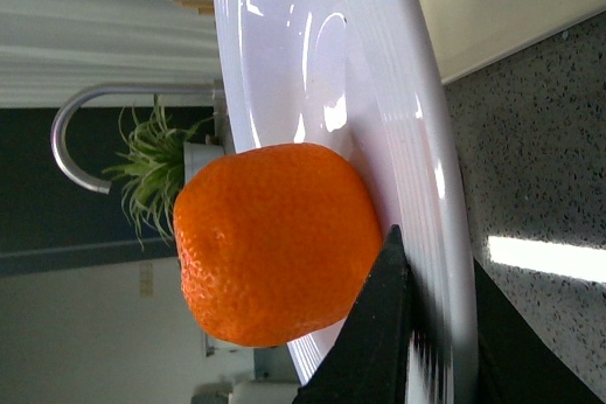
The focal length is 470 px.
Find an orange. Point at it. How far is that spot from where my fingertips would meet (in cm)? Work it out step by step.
Where the fingertips would meet: at (406, 238), depth ≈ 10.0 cm
Orange: at (279, 234), depth ≈ 13.3 cm
Ahead = object depth - fingertip depth = 13.3 - 10.0 = 3.3 cm
Right of the fingertips ≈ -3.4 cm
Down from the fingertips ≈ 0.6 cm
Distance = sqrt(ahead^2 + right^2 + down^2) = sqrt(3.3^2 + (-3.4)^2 + 0.6^2) = 4.8 cm
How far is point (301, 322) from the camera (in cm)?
13.6
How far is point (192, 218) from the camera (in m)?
0.131
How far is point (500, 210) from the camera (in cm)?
27.2
